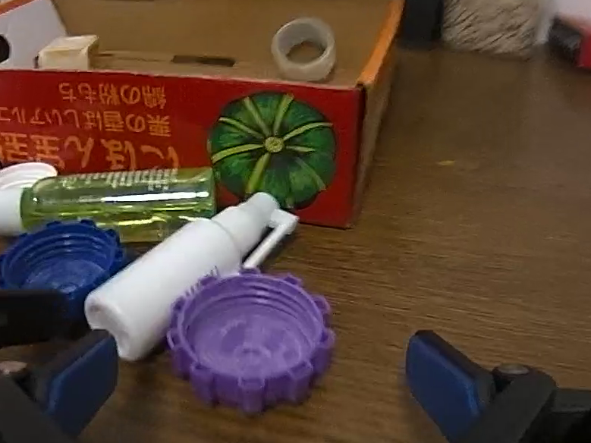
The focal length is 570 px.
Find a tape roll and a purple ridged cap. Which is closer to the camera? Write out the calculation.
Tape roll: pixel (307, 29), depth ≈ 42.9 cm
Purple ridged cap: pixel (253, 340), depth ≈ 17.8 cm
Comparison: 17.8 < 42.9
Closer to the camera: purple ridged cap
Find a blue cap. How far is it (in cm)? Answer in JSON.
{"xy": [71, 259], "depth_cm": 21.9}
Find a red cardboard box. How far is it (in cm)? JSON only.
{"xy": [185, 87], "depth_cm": 24.5}
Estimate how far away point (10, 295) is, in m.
0.16
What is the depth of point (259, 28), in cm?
45.1
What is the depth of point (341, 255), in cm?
24.9
